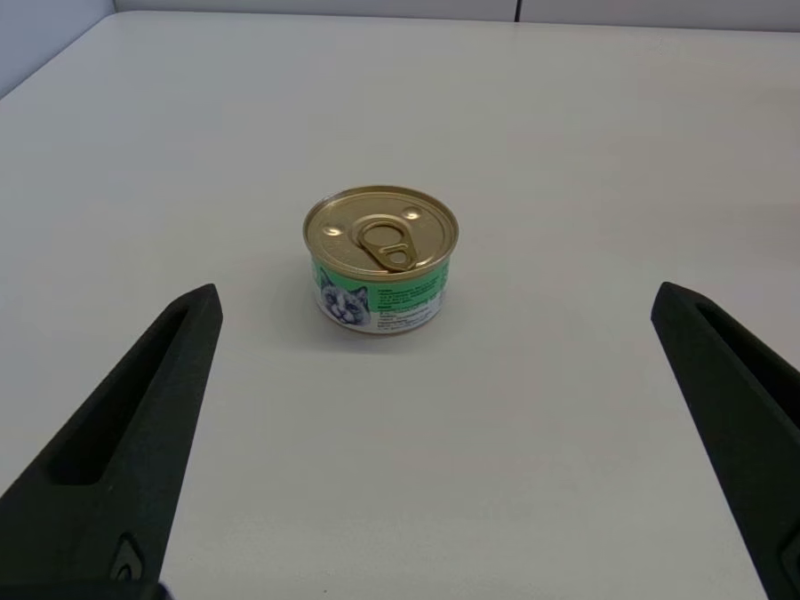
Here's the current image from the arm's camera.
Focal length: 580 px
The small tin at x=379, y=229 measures 5.4 cm across.
